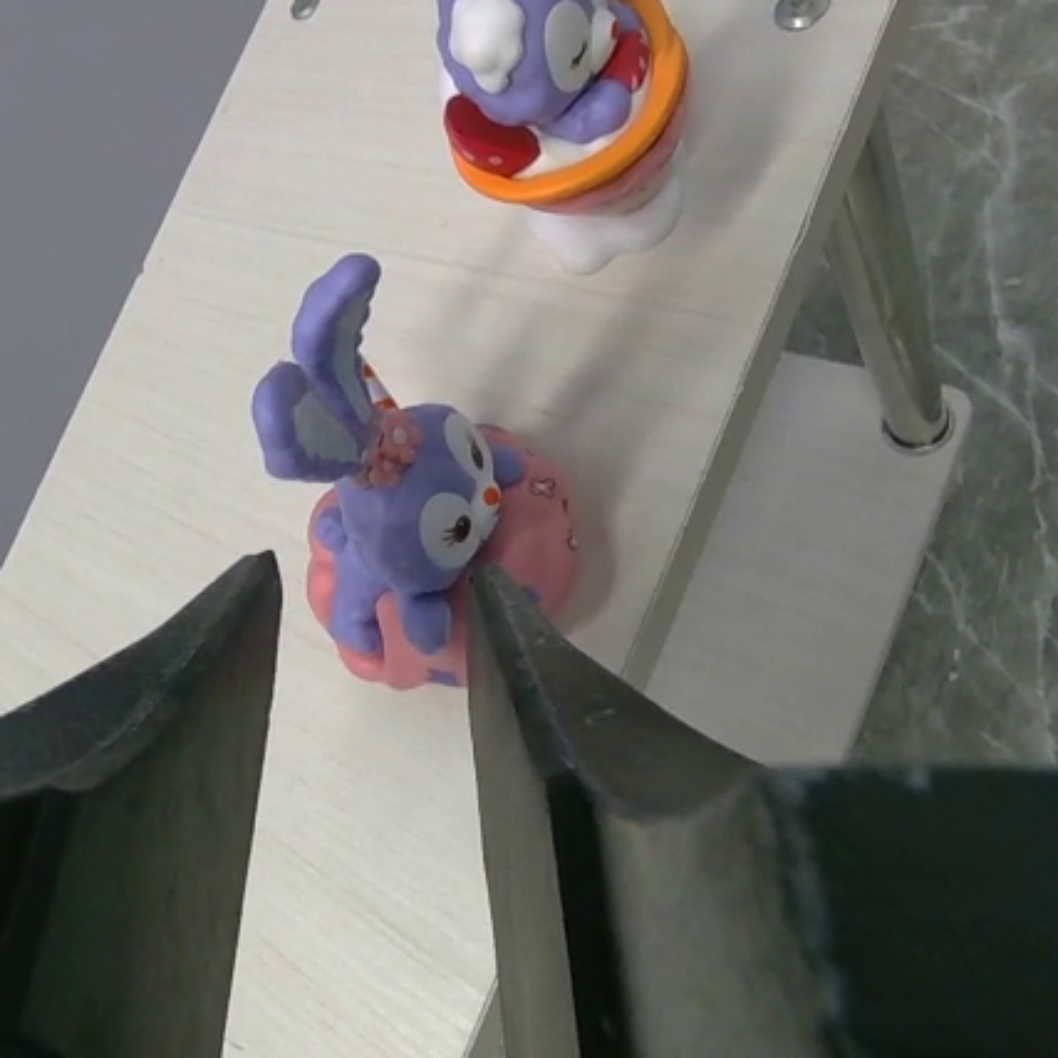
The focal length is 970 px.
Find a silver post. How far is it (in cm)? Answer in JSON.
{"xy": [868, 241], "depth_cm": 28.9}
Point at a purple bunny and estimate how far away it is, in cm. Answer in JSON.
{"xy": [531, 23], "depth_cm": 16.1}
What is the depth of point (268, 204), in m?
0.290
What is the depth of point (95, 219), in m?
0.444
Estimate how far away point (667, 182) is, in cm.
21.2
